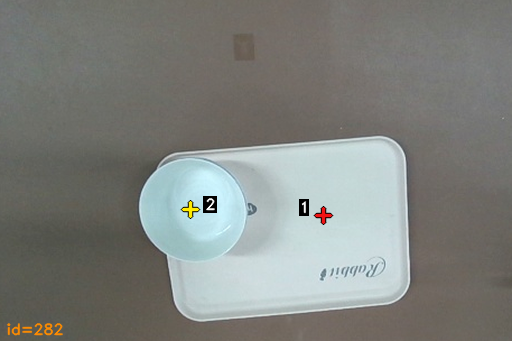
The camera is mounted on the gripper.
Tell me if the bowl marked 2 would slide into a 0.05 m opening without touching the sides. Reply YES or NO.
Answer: NO
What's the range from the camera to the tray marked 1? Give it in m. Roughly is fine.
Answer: 0.55
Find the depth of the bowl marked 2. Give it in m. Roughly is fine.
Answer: 0.53
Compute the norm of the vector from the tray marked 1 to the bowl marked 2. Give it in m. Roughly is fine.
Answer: 0.16
